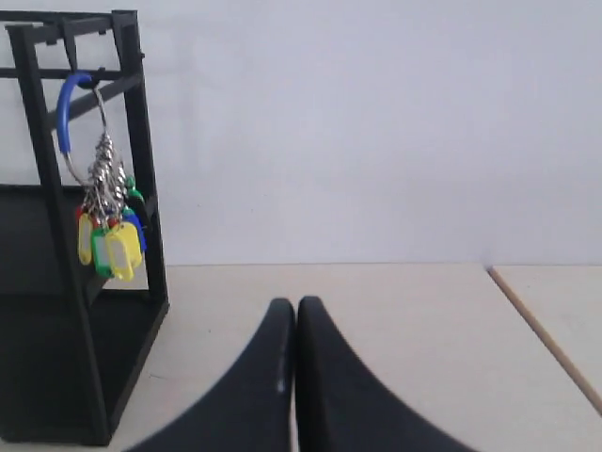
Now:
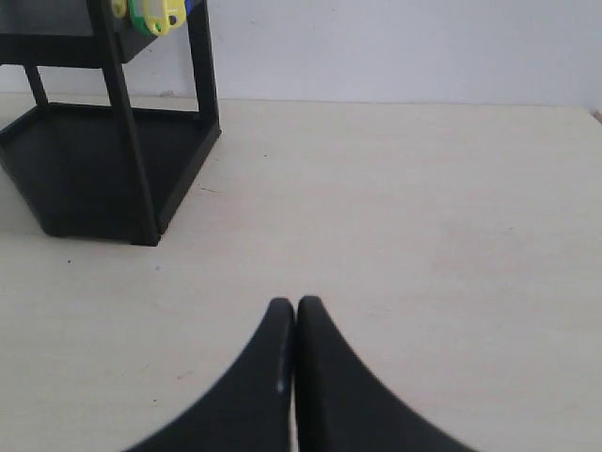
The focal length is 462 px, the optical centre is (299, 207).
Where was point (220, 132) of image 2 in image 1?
[168, 306]
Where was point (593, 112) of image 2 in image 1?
[487, 268]
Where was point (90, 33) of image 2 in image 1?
[61, 291]
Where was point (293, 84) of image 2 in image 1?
[235, 251]
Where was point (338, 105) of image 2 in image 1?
[275, 268]
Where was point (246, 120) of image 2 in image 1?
[193, 289]
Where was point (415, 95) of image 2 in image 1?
[341, 257]
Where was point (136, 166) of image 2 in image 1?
[93, 384]
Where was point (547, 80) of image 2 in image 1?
[448, 244]
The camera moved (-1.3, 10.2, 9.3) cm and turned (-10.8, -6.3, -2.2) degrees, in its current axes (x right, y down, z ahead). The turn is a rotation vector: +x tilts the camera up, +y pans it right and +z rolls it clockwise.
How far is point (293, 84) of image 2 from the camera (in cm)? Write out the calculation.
Match in image 1: (235, 251)
Lens distortion: small
With the camera's turn undone = (235, 251) rotated by (10.8, 6.3, 2.2) degrees = (286, 162)
Disparity in y = 162 - 84 = 78 px
Pixels from centre = 162 - 207 = -45 px
Depth = (focal length * move down - pixels from centre * move ahead) / disparity = (462 * 10.2 - (-45) * 9.3) / 78 = (4712.4 - (-418.5)) / 78 = 5130.9 / 78 = 65.8 cm
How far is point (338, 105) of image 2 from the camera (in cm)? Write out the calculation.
Match in image 1: (275, 268)
Lens distortion: small
With the camera's turn undone = (275, 268) rotated by (10.8, 6.3, 2.2) degrees = (325, 180)
Disparity in y = 180 - 105 = 75 px
Pixels from centre = 180 - 207 = -27 px
Depth = (focal length * move down - pixels from centre * move ahead) / disparity = (462 * 10.2 - (-27) * 9.3) / 75 = (4712.4 - (-251.1)) / 75 = 4963.5 / 75 = 66.2 cm
